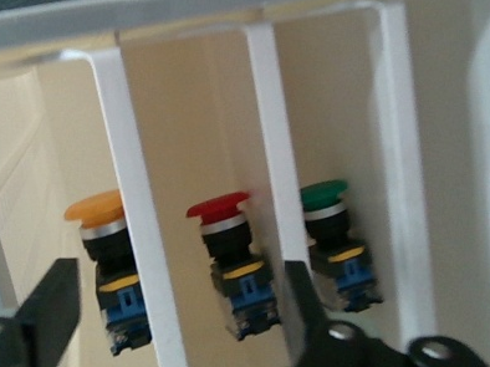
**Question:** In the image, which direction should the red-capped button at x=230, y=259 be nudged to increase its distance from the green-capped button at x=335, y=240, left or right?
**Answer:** Left.

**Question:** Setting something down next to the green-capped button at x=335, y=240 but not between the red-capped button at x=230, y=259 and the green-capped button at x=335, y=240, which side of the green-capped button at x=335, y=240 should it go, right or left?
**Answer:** Right.

